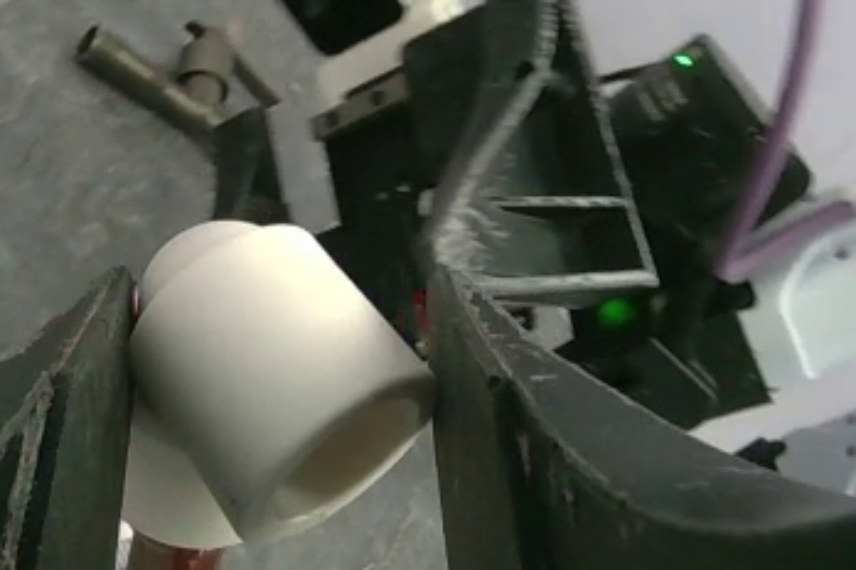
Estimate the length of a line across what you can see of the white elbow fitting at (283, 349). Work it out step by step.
True size ≈ 4.3 cm
Endpoints: (275, 536), (289, 227)
Size in pixels = √((289 − 275)² + (536 − 227)²) = 309 px
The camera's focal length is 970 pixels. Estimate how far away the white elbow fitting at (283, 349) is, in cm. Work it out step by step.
Distance = focal length × true size ÷ size in pixels = 970 × 4.3 ÷ 309 = 13.5 cm
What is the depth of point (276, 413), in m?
0.123
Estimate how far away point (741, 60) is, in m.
0.757
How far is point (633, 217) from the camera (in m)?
0.261
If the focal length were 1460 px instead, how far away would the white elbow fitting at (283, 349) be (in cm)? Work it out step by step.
Distance = focal length × true size ÷ size in pixels = 1460 × 4.3 ÷ 309 = 20.3 cm
